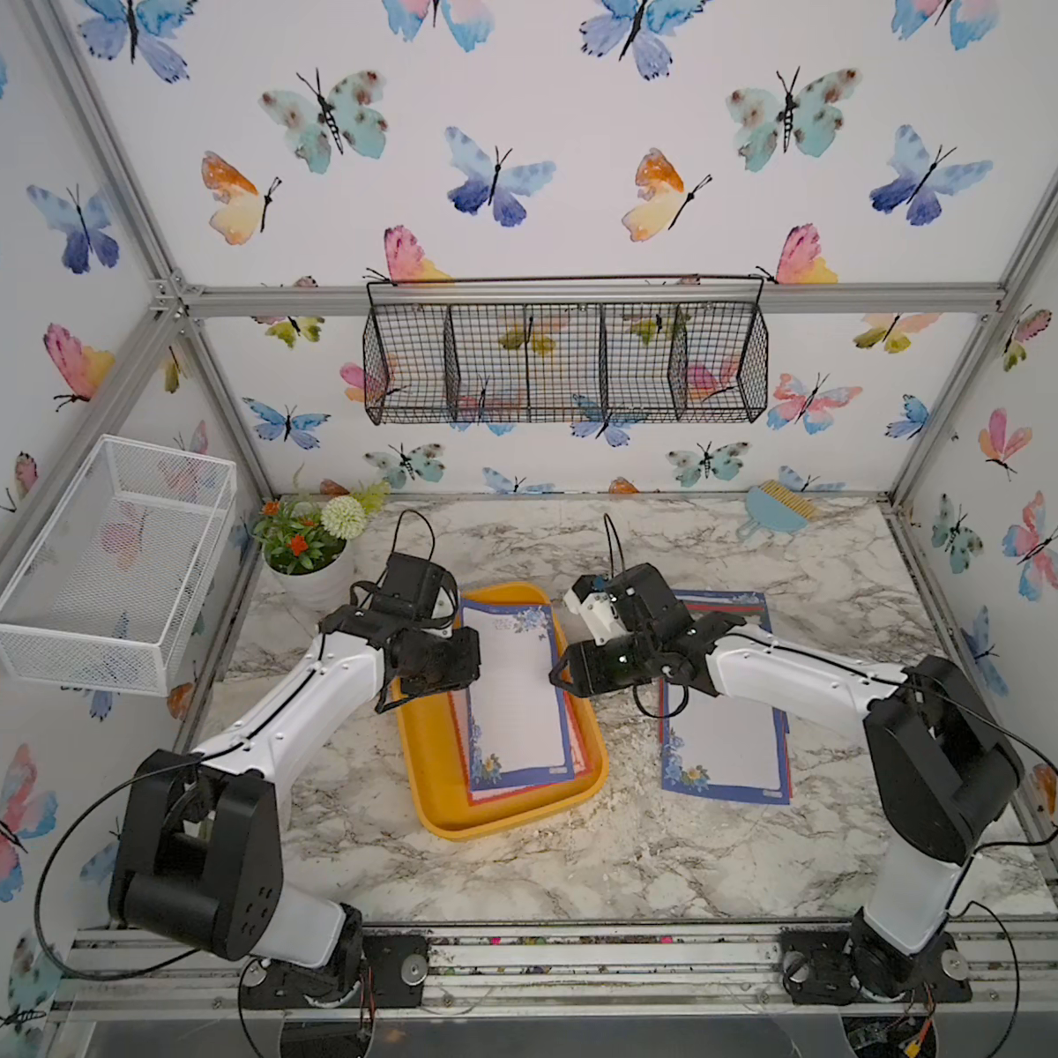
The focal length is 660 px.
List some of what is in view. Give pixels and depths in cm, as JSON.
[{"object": "potted artificial flowers", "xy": [306, 546], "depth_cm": 96.4}]
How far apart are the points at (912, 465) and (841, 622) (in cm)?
35.3
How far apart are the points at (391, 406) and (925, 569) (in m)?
0.965
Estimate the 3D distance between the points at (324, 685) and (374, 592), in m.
0.174
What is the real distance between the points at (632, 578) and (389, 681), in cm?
27.5
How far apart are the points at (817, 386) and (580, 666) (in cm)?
65.6
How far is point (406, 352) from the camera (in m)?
0.998
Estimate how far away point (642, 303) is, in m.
0.940
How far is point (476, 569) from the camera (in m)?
1.130
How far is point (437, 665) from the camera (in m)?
0.743
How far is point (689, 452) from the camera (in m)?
1.213
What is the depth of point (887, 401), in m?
1.116
